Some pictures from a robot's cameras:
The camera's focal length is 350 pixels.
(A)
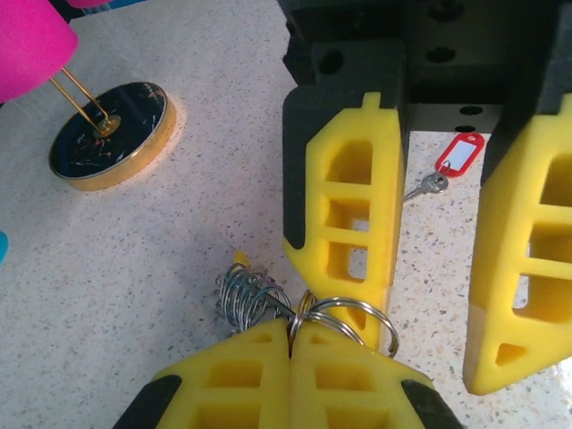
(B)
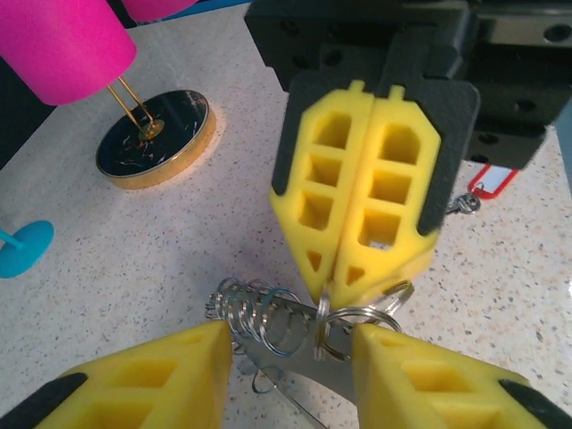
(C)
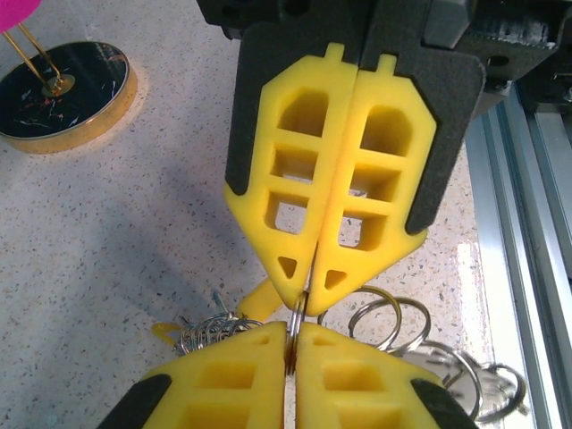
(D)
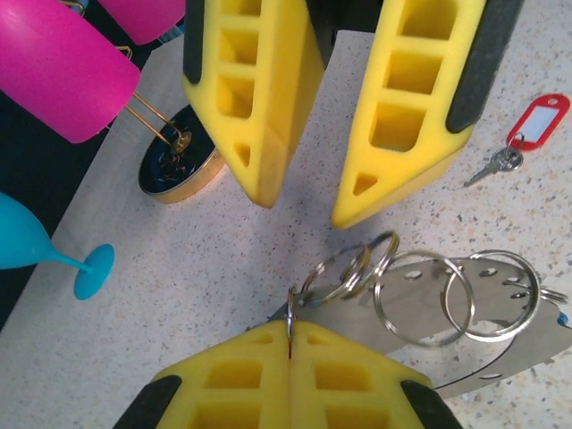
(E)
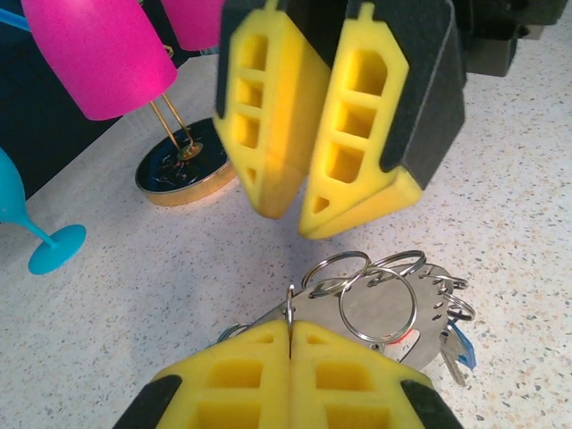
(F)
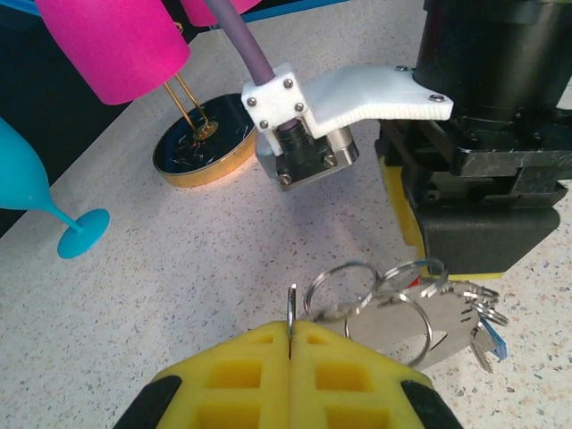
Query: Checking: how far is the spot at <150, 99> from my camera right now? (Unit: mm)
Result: 628
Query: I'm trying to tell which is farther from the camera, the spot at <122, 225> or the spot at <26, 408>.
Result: spot at <122, 225>
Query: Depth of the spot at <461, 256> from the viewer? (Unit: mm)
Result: 153
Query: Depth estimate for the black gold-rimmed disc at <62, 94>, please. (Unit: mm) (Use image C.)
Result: 361
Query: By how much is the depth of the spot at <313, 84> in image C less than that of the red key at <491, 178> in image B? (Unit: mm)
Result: 194
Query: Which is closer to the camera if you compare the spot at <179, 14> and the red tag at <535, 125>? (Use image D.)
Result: red tag at <535, 125>
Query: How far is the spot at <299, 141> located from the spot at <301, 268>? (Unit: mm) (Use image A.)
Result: 31
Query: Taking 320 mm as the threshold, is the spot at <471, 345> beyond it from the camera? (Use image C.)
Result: No.
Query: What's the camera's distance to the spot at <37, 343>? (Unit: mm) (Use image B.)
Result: 310
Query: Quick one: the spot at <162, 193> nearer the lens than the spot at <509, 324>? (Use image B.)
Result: No.
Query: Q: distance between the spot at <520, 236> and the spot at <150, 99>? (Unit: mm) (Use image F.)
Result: 632
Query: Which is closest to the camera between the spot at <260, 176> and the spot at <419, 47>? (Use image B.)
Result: spot at <419, 47>
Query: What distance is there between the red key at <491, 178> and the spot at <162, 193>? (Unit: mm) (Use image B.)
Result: 315
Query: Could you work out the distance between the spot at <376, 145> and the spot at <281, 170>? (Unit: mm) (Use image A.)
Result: 243
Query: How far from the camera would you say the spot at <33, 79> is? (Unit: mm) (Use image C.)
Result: 377
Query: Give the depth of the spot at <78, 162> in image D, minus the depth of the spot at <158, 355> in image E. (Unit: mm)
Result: 342
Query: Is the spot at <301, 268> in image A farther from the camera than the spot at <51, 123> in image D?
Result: No.
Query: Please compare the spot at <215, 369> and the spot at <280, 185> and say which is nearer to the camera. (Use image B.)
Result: spot at <215, 369>
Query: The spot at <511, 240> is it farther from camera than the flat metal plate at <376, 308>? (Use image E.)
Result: Yes.
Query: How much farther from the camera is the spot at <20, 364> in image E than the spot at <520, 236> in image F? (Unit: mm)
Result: 164
